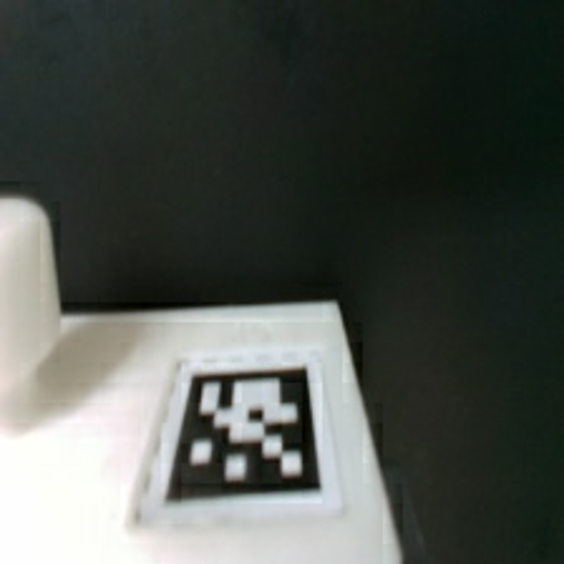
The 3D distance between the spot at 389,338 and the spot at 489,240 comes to 2.7 cm.
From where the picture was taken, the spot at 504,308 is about 9.8 cm away.
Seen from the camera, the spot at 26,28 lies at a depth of 7.8 cm.
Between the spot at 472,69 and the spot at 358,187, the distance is 2.8 cm.
